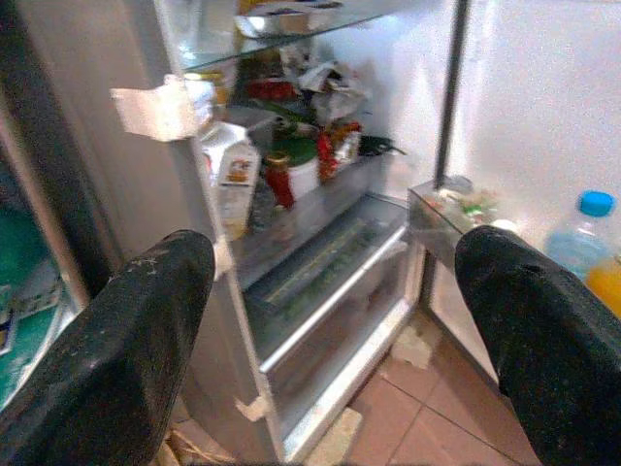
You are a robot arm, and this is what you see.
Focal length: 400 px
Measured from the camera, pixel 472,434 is 87.9 cm away.
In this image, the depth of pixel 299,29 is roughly 52.7 cm.
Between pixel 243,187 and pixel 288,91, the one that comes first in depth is pixel 243,187.
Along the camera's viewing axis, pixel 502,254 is 8.5 cm out.
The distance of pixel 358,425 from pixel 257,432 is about 33.1 cm.
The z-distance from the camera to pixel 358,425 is 85.1 cm.
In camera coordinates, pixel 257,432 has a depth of 59.7 cm.
